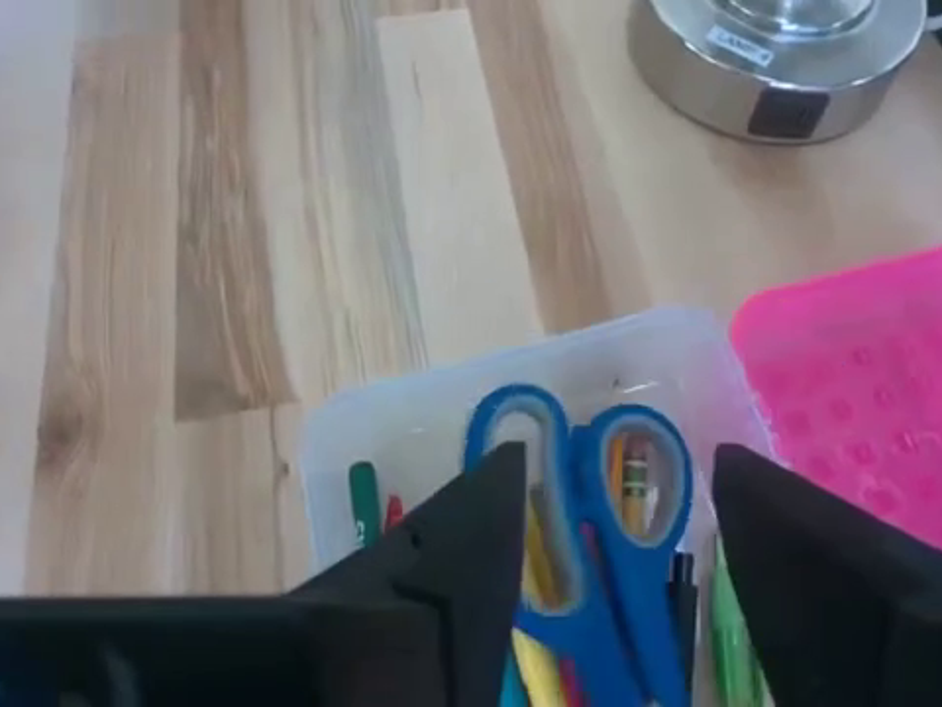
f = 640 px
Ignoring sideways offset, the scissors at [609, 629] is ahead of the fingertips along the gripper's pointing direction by 4.0 cm.
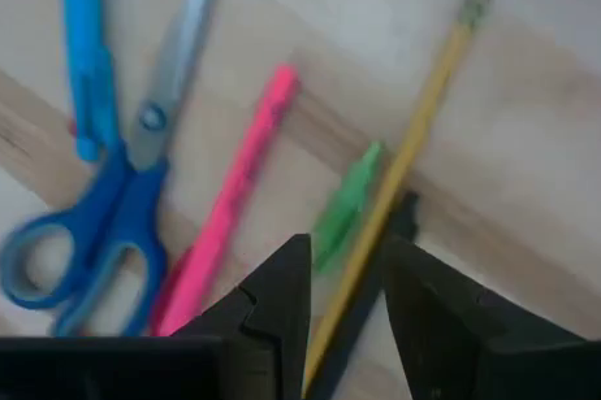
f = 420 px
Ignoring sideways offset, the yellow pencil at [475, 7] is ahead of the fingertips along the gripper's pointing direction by 7.8 cm.
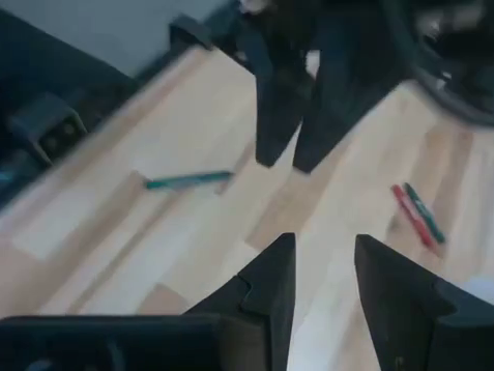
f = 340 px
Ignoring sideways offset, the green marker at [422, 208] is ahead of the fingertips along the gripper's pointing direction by 29.5 cm.
